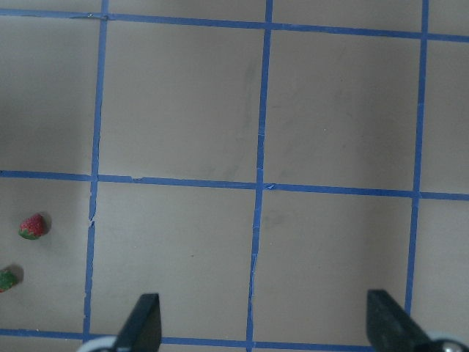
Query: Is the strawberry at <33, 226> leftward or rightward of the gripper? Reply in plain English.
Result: With respect to the fingers, the strawberry at <33, 226> is located on the left.
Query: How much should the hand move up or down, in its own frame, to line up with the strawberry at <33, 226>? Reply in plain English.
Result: The up/down offset of the strawberry at <33, 226> from the tool axis, in the gripper frame, is 45 millimeters down.
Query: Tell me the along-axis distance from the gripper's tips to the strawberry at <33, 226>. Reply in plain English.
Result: The along-axis distance from the fingertips to the strawberry at <33, 226> works out to 309 millimeters.
